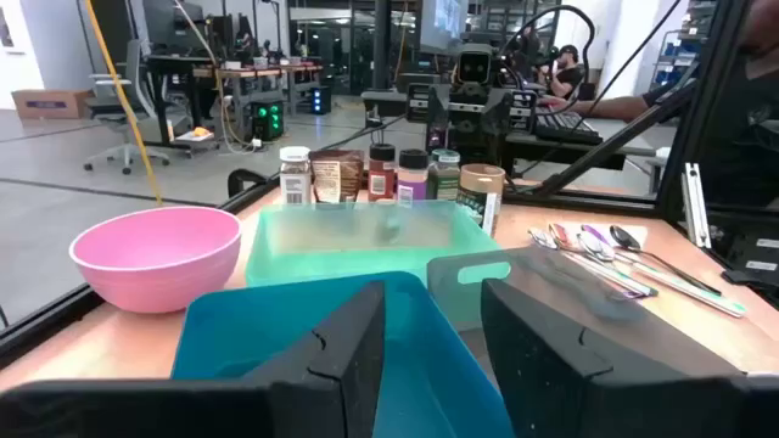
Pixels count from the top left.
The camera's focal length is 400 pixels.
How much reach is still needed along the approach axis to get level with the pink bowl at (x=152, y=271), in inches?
7.8
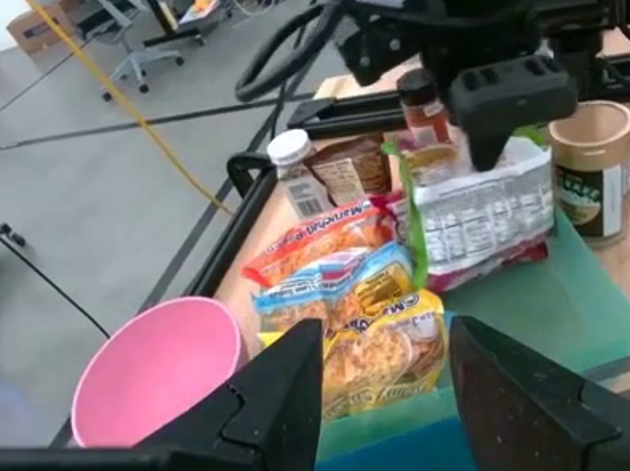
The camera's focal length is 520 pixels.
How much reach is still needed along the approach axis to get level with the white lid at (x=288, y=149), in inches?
17.0
